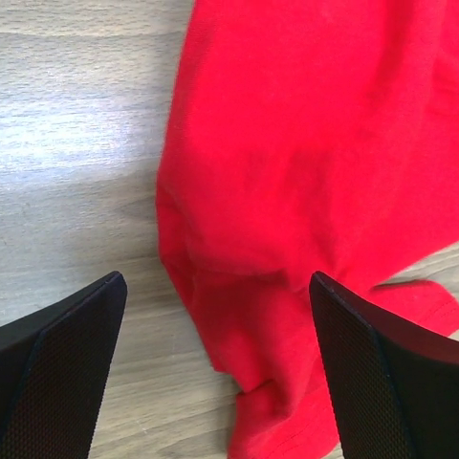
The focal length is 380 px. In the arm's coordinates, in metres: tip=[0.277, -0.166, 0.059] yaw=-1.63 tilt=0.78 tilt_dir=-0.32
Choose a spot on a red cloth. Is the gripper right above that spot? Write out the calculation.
Red cloth: at (348, 136)
Going straight down, the gripper lands at: (203, 267)
Offset right in the picture ≈ 0.076 m
Offset up in the picture ≈ 0.063 m
Picture right, in the arm's axes = (cos(yaw), sin(yaw)) = (cos(-1.63), sin(-1.63)) = (-0.059, -0.998)
Picture up, in the arm's axes = (-sin(yaw), cos(yaw)) = (0.998, -0.059)
Move = offset right × picture right + offset up × picture up = 0.076 × (-0.059, -0.998) + 0.063 × (0.998, -0.059) = (0.058, -0.080) m
New position = tip + move = (0.277, -0.166) + (0.058, -0.080) = (0.335, -0.246) m
Length of the move = √(0.058² + (-0.080)²) = 0.099 m
Lined up (within 0.02 m)? 0.099 ≥ 0.02, so no
